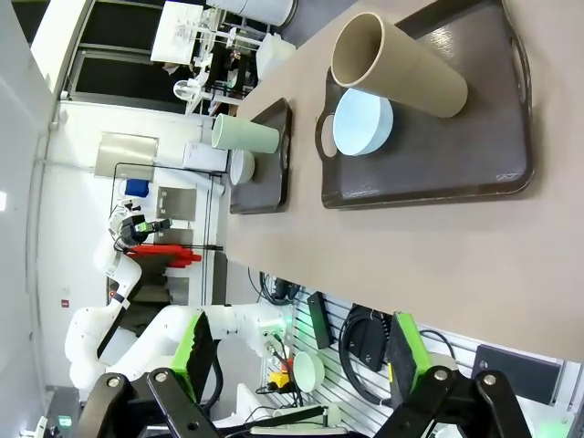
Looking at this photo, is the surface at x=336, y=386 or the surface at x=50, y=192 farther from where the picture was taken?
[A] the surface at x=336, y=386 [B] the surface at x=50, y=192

[B]

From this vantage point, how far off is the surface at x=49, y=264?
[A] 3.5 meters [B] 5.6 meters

[A]

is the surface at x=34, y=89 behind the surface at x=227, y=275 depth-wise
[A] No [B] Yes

[A]

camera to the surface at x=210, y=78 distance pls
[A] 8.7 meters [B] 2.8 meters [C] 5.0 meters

[B]

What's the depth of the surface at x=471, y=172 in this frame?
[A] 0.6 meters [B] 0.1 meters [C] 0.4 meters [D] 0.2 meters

[C]

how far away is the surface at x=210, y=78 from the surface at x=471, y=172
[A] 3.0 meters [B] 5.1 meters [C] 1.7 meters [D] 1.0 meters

[A]

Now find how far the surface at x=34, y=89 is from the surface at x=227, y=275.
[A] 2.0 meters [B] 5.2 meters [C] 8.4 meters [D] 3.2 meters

[D]

